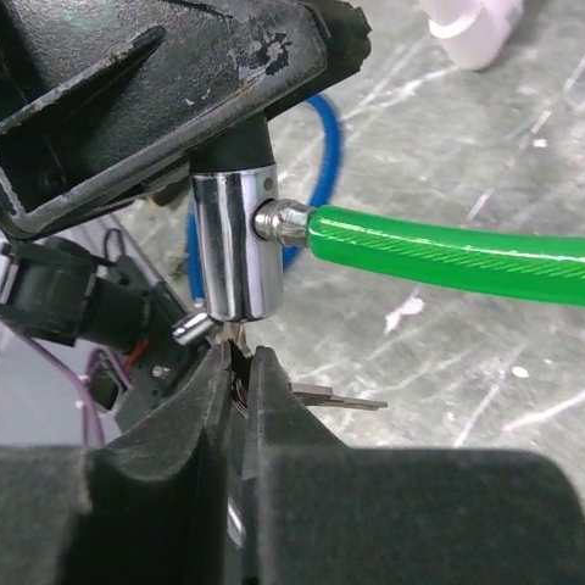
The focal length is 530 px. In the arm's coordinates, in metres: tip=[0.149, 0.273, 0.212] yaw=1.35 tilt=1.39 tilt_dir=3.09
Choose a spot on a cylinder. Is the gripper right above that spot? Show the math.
Cylinder: at (243, 271)
Where the gripper would land: (507, 448)
Gap right in the image ≈ 0.017 m (measured in the arm's xy plane; from this camera angle, the point appears left of the landing spot)
Gap up in the image ≈ 0.014 m
Image right, in the arm's axes = (cos(yaw), sin(yaw)) = (cos(1.35), sin(1.35)) = (0.219, 0.976)
Image up, in the arm's axes = (-sin(yaw), cos(yaw)) = (-0.976, 0.219)
Move = gap right × image right + gap up × image up = 0.017 × (0.219, 0.976) + 0.014 × (-0.976, 0.219) = (-0.010, 0.020) m
Goal = tip + move = (0.149, 0.273) + (-0.010, 0.020) = (0.139, 0.293) m
Length of the move = √((-0.010)² + 0.020²) = 0.022 m
Lined up (within 0.02 m)? 0.022 ≥ 0.02, so no
